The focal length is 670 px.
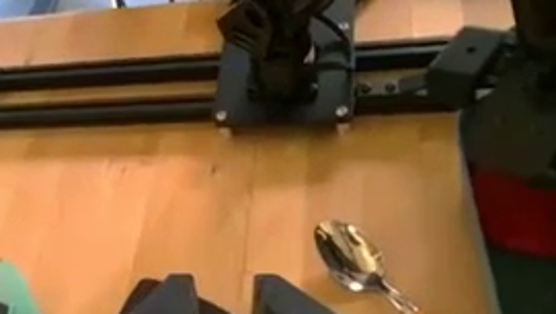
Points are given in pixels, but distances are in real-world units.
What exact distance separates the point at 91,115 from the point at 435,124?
0.324 metres

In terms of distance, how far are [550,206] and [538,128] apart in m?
0.104

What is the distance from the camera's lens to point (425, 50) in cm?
63.8

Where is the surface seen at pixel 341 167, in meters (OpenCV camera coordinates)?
(0.052, 0.009, 0.591)

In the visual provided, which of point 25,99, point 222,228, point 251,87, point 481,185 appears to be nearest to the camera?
point 481,185

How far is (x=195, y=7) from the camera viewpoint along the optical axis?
74.6cm

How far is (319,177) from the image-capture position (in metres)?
0.588

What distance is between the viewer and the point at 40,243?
0.575 m

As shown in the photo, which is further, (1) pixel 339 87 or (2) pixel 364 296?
(1) pixel 339 87

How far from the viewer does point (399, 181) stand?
57.6cm

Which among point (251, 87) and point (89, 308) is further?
point (251, 87)

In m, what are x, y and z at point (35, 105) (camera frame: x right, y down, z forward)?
(-0.255, -0.055, 0.673)

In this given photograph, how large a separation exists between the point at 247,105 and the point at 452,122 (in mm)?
177

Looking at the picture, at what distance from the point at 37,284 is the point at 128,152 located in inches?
6.06

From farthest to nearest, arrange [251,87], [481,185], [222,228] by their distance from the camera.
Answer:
[251,87] > [222,228] > [481,185]

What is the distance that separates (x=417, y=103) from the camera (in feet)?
1.995

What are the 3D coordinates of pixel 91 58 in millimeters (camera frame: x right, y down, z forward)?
(-207, -109, 717)

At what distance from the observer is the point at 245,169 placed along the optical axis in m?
0.602

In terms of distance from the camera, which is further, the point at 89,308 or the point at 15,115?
the point at 15,115

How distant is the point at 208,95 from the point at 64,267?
0.213 metres

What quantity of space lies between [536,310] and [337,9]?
333mm

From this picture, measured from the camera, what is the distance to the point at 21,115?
26.06 inches

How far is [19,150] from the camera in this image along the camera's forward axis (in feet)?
2.127
